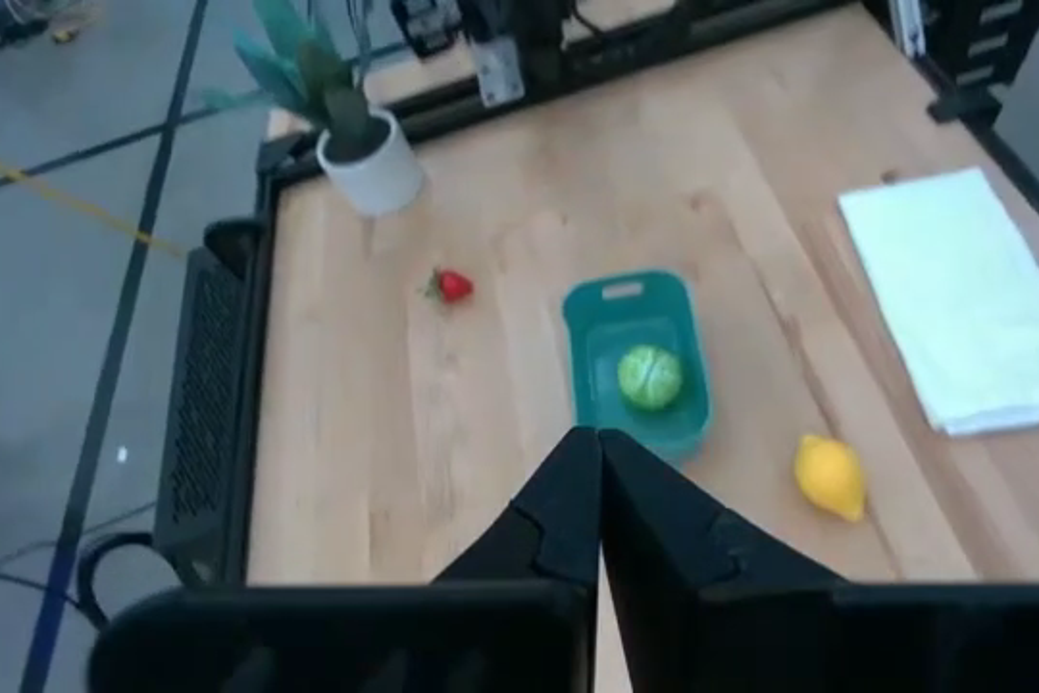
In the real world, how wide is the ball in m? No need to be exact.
Approximately 0.05 m.
